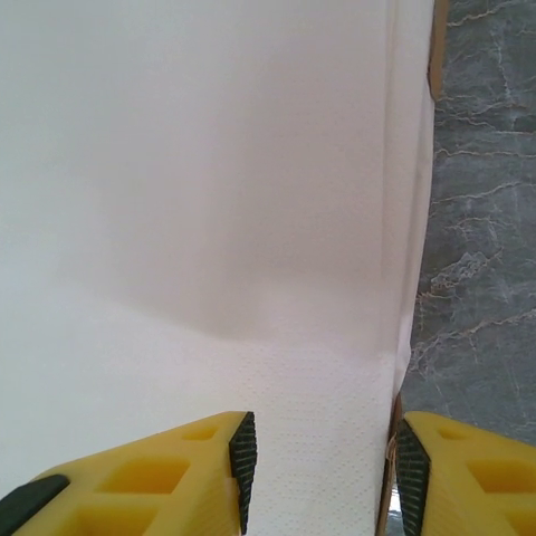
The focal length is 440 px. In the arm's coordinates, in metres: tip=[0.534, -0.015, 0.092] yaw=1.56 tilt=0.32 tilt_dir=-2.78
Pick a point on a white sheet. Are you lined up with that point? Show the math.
White sheet: at (199, 173)
Spot straight below the gripper: (332, 403)
Gap right in the image: about -0.045 m
Gap up in the image: about 0.058 m
Image right, in the arm's axes = (cos(yaw), sin(yaw)) = (cos(1.56), sin(1.56)) = (0.011, 1.000)
Image up, in the arm's axes = (-sin(yaw), cos(yaw)) = (-1.000, 0.011)
Move = gap right * image right + gap up * image up = -0.045 * (0.011, 1.000) + 0.058 * (-1.000, 0.011) = (-0.058, -0.044) m
New position = tip + move = (0.534, -0.015) + (-0.058, -0.044) = (0.476, -0.059) m
Distance to move = sqrt((-0.058)^2 + (-0.044)^2) = 0.073 m
Lined up (within 0.02 m)? 0.073 >= 0.02, so no
